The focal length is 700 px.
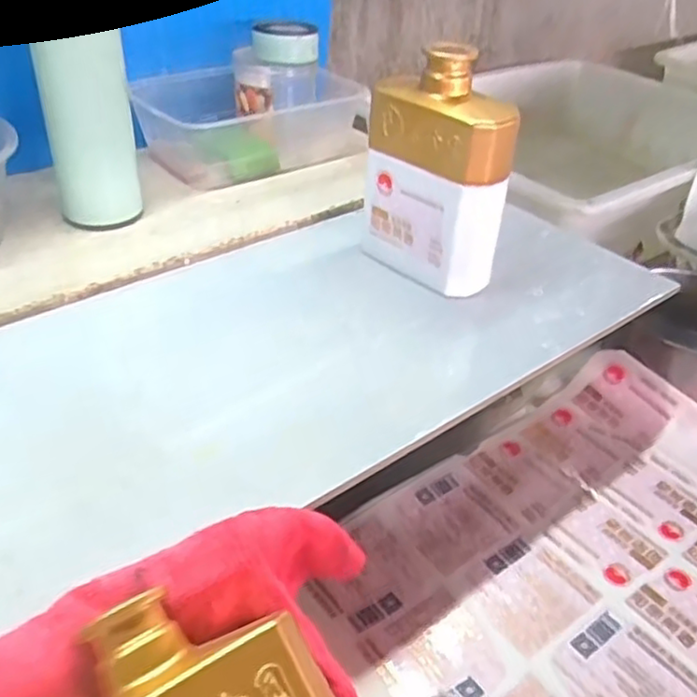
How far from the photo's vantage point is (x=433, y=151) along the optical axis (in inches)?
19.02

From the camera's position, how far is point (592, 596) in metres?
0.460

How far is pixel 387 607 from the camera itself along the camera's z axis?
0.445 meters

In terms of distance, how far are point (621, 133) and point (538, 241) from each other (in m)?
0.571

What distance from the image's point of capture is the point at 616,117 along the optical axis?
3.479 ft

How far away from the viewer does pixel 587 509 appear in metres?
0.519

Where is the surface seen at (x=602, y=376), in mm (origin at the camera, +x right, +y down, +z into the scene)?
(222, 25, 608)

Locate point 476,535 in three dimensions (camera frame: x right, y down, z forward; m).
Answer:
(0.091, 0.133, 0.492)

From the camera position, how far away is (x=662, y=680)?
414 mm

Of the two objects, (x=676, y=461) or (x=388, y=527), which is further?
(x=676, y=461)

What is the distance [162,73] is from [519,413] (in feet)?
1.555

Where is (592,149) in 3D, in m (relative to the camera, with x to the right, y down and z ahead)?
(0.387, -0.315, 1.103)

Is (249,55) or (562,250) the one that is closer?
(562,250)

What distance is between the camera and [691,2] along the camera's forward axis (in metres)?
1.292

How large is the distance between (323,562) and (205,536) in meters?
0.085

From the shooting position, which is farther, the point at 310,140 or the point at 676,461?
the point at 310,140

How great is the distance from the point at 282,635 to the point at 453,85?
1.209ft

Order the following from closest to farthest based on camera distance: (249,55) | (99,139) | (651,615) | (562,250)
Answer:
(651,615) < (99,139) < (562,250) < (249,55)

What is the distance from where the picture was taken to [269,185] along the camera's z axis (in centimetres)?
64.5

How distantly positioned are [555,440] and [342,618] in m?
0.246

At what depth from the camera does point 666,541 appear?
50.0cm

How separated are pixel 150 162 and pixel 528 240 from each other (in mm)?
361

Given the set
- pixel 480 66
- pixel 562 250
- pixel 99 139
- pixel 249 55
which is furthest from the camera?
pixel 480 66
